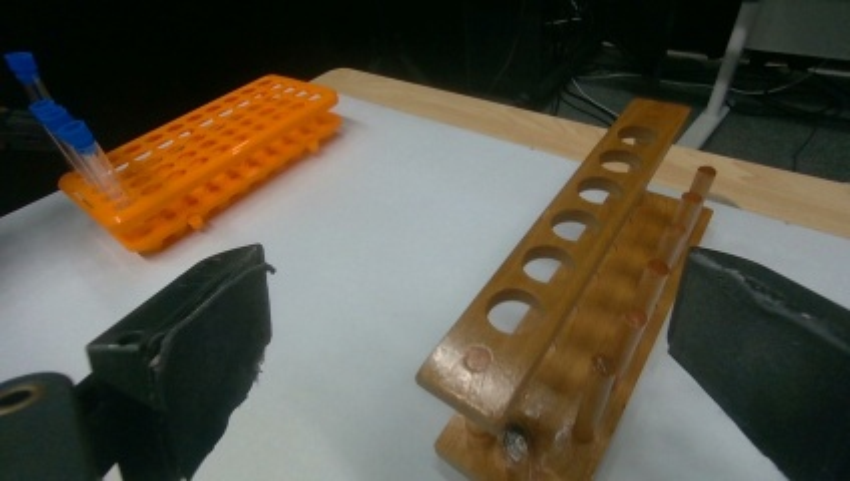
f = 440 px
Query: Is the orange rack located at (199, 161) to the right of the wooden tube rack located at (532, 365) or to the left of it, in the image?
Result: left
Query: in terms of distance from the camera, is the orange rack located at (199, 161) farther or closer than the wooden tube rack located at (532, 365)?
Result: farther
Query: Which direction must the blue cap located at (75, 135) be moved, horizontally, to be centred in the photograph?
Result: right
